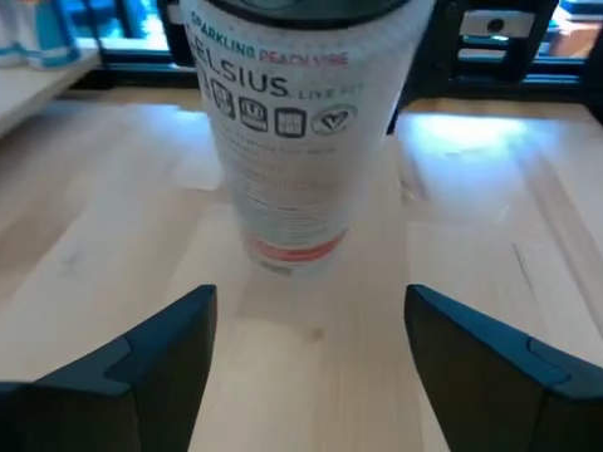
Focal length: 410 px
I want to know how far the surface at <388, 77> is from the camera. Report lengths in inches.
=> Close to 4.3 inches.
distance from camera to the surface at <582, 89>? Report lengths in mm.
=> Maybe 419 millimetres.
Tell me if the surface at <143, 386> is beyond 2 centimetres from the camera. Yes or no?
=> Yes
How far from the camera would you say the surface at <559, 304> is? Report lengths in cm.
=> Its depth is about 23.3 centimetres.
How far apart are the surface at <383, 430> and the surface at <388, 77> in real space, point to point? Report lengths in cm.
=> Straight line: 14.6 centimetres.
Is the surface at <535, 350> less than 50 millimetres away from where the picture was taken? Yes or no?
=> No
